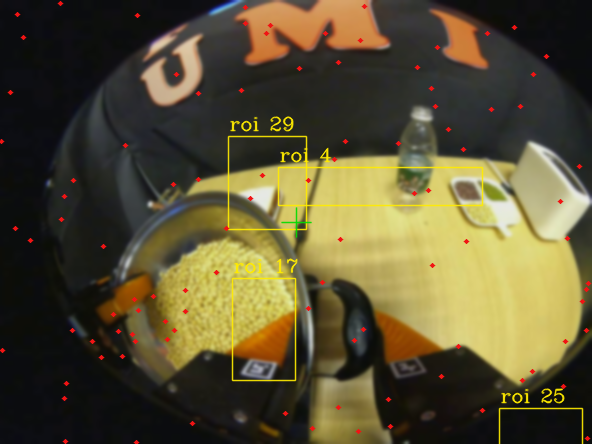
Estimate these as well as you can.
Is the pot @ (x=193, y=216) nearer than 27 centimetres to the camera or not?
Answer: Yes
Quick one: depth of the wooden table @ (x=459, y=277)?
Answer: Looks like 23.0 centimetres.
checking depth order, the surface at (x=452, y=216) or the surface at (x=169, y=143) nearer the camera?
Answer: The surface at (x=452, y=216), by the look of it.
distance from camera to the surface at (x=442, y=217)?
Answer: Roughly 31.5 centimetres from the viewpoint.
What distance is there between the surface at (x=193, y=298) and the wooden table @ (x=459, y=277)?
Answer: About 37.2 centimetres apart.
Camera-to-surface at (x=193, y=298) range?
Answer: Looks like 19.3 centimetres.
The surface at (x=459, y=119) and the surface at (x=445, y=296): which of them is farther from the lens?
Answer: The surface at (x=459, y=119) is further.
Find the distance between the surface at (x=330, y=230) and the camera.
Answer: Approximately 37.8 centimetres.
